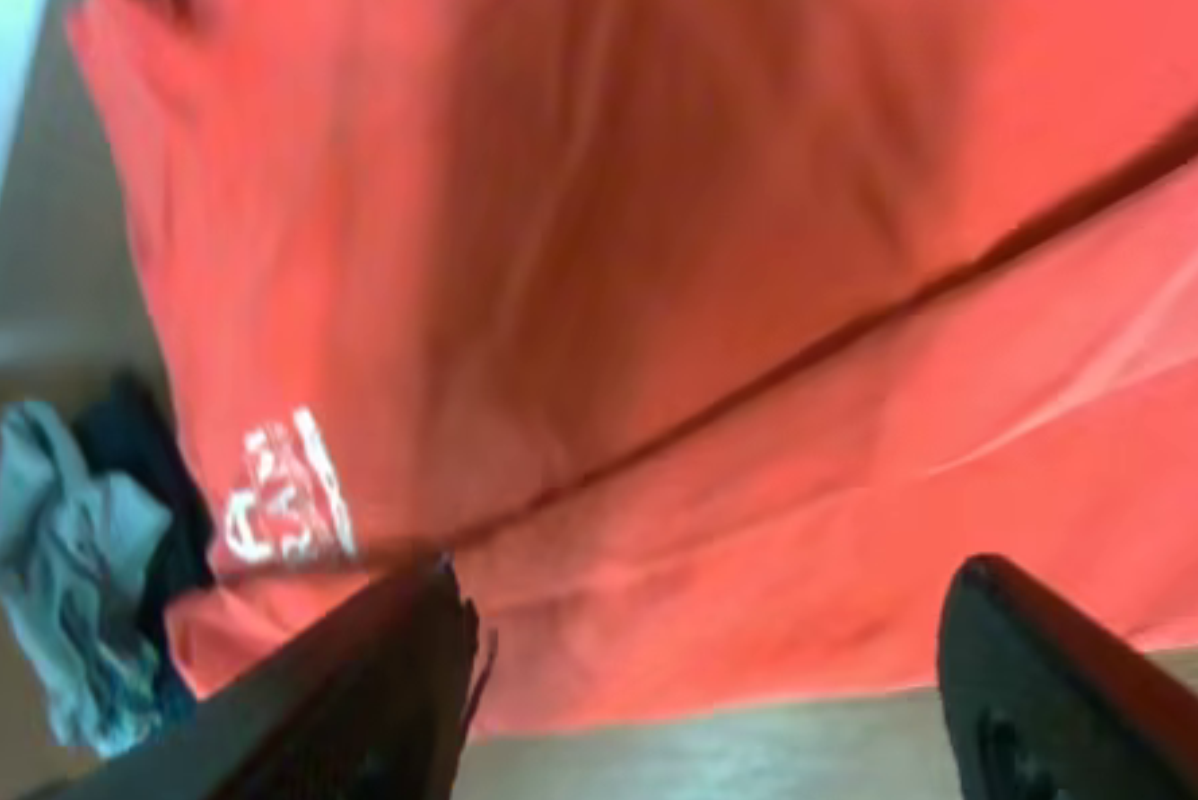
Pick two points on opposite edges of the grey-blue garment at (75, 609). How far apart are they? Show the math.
Actual size ≈ 20.8 cm
Opposite edges: (72, 741), (79, 450)
Size in the image = √((79 − 72)² + (741 − 450)²) = 291 px
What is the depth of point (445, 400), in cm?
36.5
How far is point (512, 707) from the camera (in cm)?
38.0
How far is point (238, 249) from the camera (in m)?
0.459
